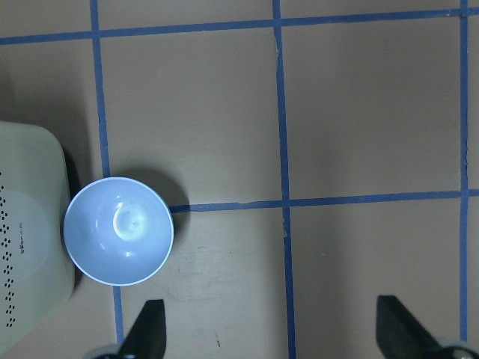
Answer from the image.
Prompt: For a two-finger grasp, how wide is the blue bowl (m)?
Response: Maybe 0.132 m.

